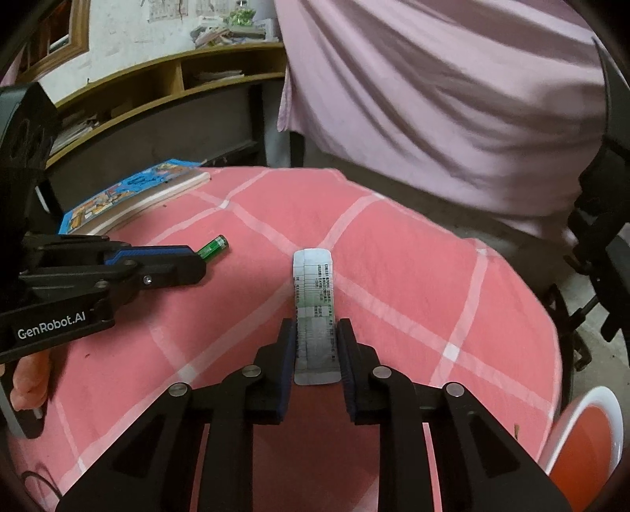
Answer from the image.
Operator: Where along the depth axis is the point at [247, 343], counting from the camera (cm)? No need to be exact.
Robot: About 12 cm from the camera.
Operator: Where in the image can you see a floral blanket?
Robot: The camera can't see the floral blanket from here.
